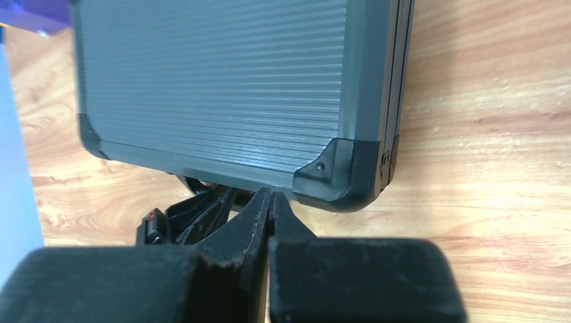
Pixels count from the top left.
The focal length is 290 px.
Which sits closer to the camera, the spot at pixel (49, 170) or the spot at pixel (389, 217), in this frame?
A) the spot at pixel (49, 170) B) the spot at pixel (389, 217)
Answer: B
What distance is the spot at pixel (297, 33) from the camera at?
A) 17.6 cm B) 38.1 cm
Answer: A
Give me the depth of the spot at pixel (449, 92).
A) 9.9 cm B) 22.3 cm C) 14.9 cm D) 33.4 cm
Answer: B
